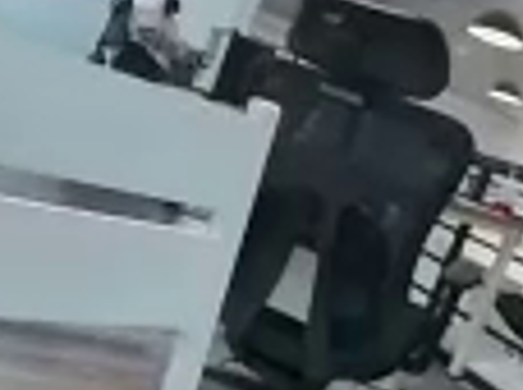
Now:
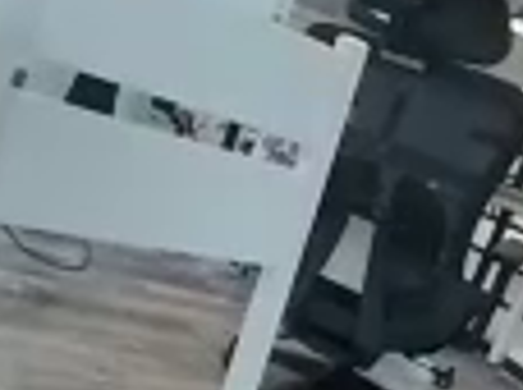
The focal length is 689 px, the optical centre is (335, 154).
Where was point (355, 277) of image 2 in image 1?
[300, 307]
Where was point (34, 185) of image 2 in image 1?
out of view
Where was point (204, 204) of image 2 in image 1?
[114, 275]
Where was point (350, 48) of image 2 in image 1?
[263, 111]
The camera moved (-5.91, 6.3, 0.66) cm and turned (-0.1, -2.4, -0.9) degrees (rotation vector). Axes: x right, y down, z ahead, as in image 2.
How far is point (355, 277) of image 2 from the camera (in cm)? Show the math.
In image 1: (300, 307)
Lens distortion: small
Corrected for the turn = (300, 307) rotated by (0.1, 2.4, 0.9) degrees = (327, 305)
Shift in x = 327 - 355 = -28 px
Pixels from centre = 327 - 335 = -8 px
Depth = (focal length * move right - pixels from centre * move ahead) / shift = (689 * (-5.91) - (-8) * 0.66) / (-28) = (-4071.99 - (-5.28)) / (-28) = -4066.71 / (-28) = 145.2 cm
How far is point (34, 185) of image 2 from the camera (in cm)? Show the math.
In image 1: out of view, so can't triangulate
Estimated depth: about 50.8 cm
